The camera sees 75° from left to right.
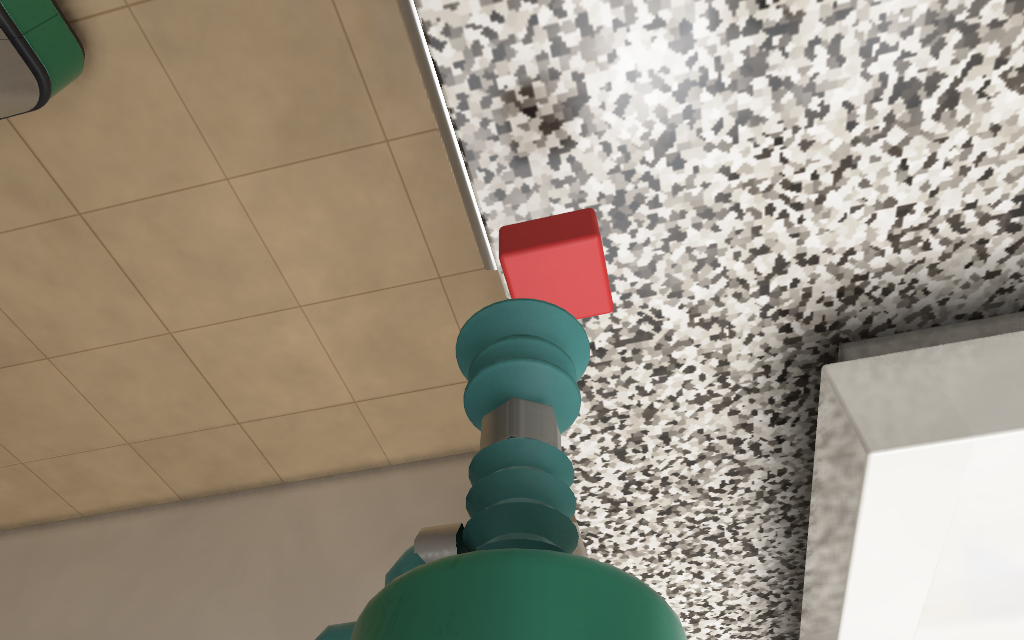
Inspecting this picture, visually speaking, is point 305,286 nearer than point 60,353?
Yes

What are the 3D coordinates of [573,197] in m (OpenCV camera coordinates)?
(0.025, -0.050, 0.272)

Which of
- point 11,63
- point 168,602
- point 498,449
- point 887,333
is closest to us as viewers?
point 498,449

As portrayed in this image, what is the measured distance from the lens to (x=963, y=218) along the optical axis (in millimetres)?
281

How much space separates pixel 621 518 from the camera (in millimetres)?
419

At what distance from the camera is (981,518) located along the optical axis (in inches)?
14.65

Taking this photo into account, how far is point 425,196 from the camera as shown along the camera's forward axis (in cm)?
130.9

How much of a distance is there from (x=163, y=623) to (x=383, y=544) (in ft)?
1.852

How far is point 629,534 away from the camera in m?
0.431

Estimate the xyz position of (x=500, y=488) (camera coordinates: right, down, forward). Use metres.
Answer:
(-0.002, 0.023, 0.093)

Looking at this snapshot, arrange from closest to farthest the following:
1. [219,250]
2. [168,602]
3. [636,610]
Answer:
[636,610] → [219,250] → [168,602]

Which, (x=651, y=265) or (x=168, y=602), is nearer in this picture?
(x=651, y=265)

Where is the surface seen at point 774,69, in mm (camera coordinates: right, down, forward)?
(94, -90, 240)

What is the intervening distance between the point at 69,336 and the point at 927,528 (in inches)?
67.57

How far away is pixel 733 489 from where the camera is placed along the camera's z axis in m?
0.401

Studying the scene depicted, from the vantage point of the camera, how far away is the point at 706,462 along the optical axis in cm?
38.4

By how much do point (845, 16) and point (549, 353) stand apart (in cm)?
19.1

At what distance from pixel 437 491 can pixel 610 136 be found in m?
1.588

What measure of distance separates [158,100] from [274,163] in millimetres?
214

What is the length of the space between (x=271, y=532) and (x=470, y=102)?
69.42 inches

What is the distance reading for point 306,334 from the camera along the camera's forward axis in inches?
60.41

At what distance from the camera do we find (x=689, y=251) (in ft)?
0.951

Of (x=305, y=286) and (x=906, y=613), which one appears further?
(x=305, y=286)
